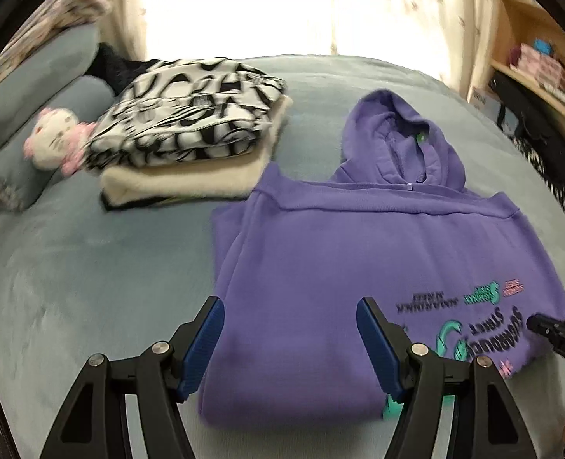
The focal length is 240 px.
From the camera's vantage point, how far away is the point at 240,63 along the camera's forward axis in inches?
14.99

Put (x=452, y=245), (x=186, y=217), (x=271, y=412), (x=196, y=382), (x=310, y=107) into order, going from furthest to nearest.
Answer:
(x=310, y=107) → (x=186, y=217) → (x=452, y=245) → (x=271, y=412) → (x=196, y=382)

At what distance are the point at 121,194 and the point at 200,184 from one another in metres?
0.13

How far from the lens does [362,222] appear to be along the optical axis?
0.27 metres

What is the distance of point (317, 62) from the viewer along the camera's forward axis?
78.7cm

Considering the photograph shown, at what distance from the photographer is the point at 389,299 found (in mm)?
209

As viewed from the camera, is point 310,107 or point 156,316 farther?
point 310,107

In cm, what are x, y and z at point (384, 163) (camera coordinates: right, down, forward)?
(15.6, -10.4, 33.9)

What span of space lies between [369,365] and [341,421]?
0.06 metres

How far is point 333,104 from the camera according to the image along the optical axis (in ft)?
1.66

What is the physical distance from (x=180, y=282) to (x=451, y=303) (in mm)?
292

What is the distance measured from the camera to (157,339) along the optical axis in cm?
19.7

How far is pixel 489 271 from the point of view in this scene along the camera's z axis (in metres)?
0.22

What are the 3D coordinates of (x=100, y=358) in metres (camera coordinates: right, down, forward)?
(-0.068, 0.046, 0.060)

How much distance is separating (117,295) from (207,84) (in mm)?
348

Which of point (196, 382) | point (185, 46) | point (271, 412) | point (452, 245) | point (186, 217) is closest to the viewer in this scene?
point (196, 382)

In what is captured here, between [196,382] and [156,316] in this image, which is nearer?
[196,382]

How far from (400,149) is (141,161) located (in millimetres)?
409

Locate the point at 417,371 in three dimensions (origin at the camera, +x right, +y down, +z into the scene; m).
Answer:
(0.045, 0.047, 0.060)

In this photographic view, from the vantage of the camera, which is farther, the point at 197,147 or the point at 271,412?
the point at 197,147

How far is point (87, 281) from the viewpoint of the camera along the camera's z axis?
237 millimetres

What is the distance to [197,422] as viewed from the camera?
14.6 centimetres

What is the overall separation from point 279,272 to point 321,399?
12.7 centimetres
